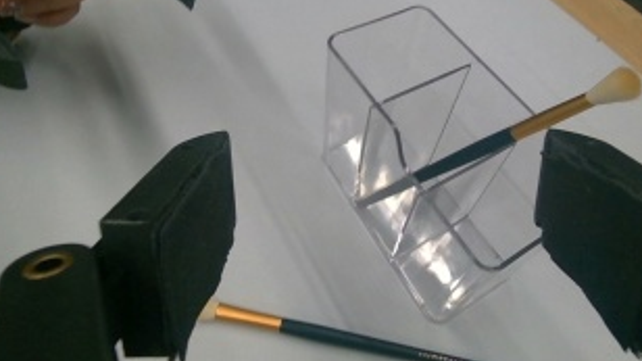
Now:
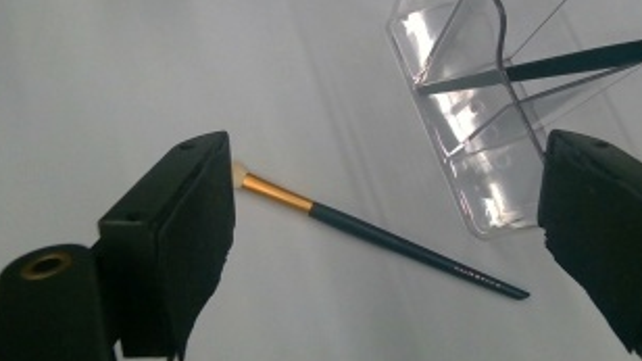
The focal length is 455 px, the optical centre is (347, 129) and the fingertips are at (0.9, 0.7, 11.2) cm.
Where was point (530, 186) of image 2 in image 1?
[468, 266]
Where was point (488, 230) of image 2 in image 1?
[442, 314]
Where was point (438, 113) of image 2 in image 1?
[378, 220]
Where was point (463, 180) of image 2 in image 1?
[411, 273]
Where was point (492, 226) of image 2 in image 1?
[445, 309]
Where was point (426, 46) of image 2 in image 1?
[355, 168]
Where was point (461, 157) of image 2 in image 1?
[404, 254]
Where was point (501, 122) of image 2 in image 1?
[421, 216]
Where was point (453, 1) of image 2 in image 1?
[362, 128]
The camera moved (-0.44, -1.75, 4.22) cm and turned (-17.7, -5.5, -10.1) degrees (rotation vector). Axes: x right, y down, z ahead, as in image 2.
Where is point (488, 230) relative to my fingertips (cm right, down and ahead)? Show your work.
In image 1: (442, 314)
Lens distortion: small
Corrected for the turn = (442, 314) rotated by (17.7, 5.5, 10.1) degrees = (459, 183)
Shift in y = 183 - 230 = -47 px
Pixels from centre = 183 - 129 = 54 px
Depth = (focal length * move down - pixels from centre * move ahead) / shift = (455 * (-1.75) - 54 * 4.22) / (-47) = (-796.25 - 227.88) / (-47) = -1024.13 / (-47) = 21.8 cm
Right of the camera = (x - centre x) * depth / focal length = (488 - 347) * 21.8 / 455 = 6.8 cm
Down from the camera = (y - centre y) * depth / focal length = (230 - 129) * 21.8 / 455 = 4.8 cm
From the fingertips = (right, down, depth) - fingertips = (6.8, 4.8, 21.8) - (0.9, 0.7, 11.2) = (5.9, 4.1, 10.6) cm
Between the fingers? no
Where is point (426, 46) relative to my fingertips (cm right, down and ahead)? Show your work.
In image 1: (355, 168)
Lens distortion: small
Corrected for the turn = (355, 168) rotated by (17.7, 5.5, 10.1) degrees = (405, 31)
Shift in x = 405 - 426 = -21 px
Pixels from centre = 405 - 347 = 58 px
Depth = (focal length * move right - pixels from centre * move ahead) / shift = (455 * (-0.44) - 58 * 4.22) / (-21) = (-200.2 - 244.76) / (-21) = -444.96 / (-21) = 21.2 cm
Right of the camera = (x - centre x) * depth / focal length = (426 - 347) * 21.2 / 455 = 3.7 cm
Down from the camera = (y - centre y) * depth / focal length = (46 - 129) * 21.2 / 455 = -3.9 cm
From the fingertips = (right, down, depth) - fingertips = (3.7, -3.9, 21.2) - (0.9, 0.7, 11.2) = (2.8, -4.6, 10.0) cm
Between the fingers? no
